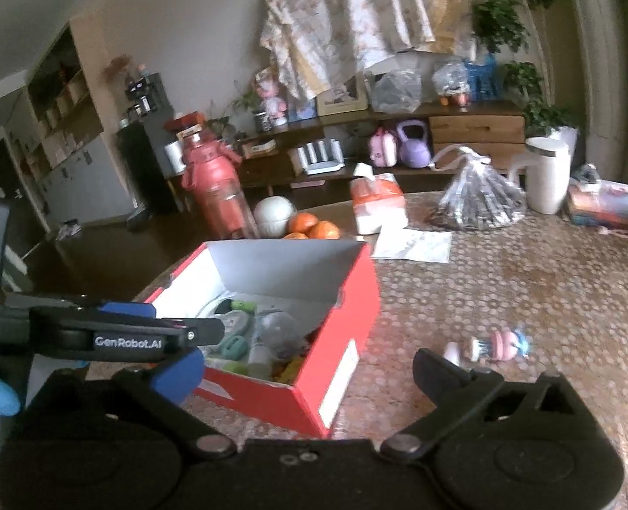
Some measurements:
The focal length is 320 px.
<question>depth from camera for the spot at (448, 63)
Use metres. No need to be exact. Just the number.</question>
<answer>1.41</answer>
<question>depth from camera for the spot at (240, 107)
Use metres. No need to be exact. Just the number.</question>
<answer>2.08</answer>
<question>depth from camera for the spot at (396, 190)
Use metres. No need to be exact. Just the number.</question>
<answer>0.59</answer>
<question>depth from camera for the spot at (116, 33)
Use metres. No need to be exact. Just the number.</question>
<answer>2.00</answer>
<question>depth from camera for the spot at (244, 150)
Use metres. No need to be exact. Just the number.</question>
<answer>2.01</answer>
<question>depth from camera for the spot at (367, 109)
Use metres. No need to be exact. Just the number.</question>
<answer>1.78</answer>
